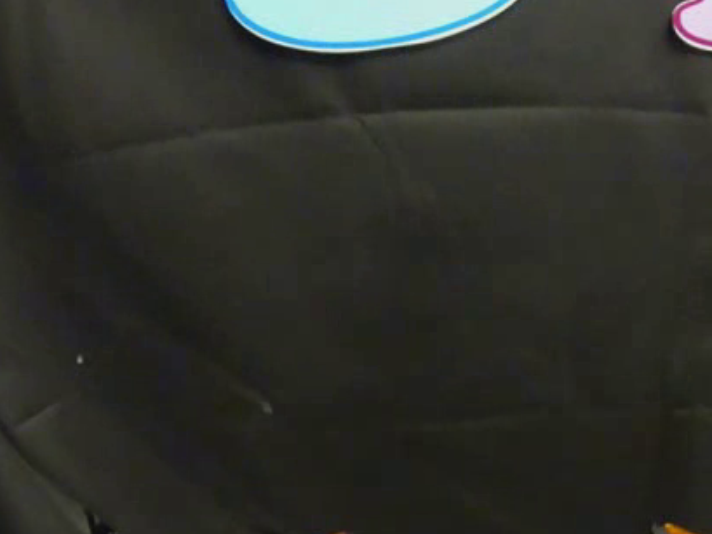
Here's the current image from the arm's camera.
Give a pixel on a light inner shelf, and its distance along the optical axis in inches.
I can't tell, because I don't see any light inner shelf.
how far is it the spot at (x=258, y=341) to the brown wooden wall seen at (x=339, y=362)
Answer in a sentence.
I can't tell, because I don't see any brown wooden wall.
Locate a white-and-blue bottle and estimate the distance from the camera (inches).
I'd need a view that shows the white-and-blue bottle, and this one doesn't.
whats closer to the camera the spot at (x=472, y=505) or the spot at (x=641, y=93)
Answer in a sentence.
Between the spot at (x=472, y=505) and the spot at (x=641, y=93), the one closer to the camera is the spot at (x=641, y=93).
